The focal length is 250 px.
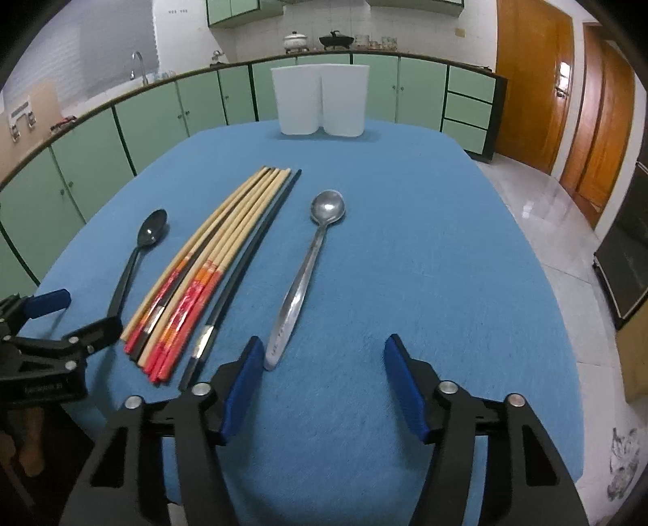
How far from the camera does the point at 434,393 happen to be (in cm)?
7.3

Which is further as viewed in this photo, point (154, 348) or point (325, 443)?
point (154, 348)

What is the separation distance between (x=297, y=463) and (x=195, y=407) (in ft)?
0.19

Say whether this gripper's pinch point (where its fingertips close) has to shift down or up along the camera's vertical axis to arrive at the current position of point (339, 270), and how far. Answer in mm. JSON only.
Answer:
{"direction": "up", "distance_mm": 40}

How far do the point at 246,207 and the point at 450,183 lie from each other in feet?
0.73

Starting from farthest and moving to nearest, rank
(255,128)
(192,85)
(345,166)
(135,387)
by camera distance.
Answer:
(192,85)
(255,128)
(345,166)
(135,387)

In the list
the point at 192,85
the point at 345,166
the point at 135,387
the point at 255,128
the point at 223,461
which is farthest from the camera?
the point at 192,85

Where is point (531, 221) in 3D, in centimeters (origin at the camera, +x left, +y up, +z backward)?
(-122.3, 32.3, -106.4)

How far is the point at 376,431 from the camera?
3.79 inches

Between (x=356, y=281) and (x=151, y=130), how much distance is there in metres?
1.68

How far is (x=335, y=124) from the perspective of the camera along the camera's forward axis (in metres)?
0.34

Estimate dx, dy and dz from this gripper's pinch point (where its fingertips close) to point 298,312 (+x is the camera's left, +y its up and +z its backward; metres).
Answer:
(0.016, 0.015, -0.011)

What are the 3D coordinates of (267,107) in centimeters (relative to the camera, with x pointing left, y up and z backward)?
(52.6, 156.9, -189.5)

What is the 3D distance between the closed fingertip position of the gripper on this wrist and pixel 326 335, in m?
0.005

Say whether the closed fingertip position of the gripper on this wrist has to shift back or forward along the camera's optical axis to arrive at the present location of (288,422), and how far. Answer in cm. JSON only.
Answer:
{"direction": "back", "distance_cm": 2.8}

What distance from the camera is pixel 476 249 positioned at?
17.3cm

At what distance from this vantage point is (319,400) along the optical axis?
108mm

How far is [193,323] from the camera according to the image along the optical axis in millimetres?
134

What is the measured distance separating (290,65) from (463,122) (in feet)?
4.87

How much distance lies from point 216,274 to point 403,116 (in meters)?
2.03

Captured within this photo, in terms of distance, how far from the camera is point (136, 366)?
0.379ft

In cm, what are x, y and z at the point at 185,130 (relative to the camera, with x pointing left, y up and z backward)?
(96.5, 101.5, -131.5)

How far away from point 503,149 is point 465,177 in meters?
2.52

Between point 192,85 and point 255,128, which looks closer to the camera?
point 255,128

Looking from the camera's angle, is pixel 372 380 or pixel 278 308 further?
pixel 278 308

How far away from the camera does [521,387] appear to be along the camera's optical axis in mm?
99

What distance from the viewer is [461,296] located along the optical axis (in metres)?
0.14
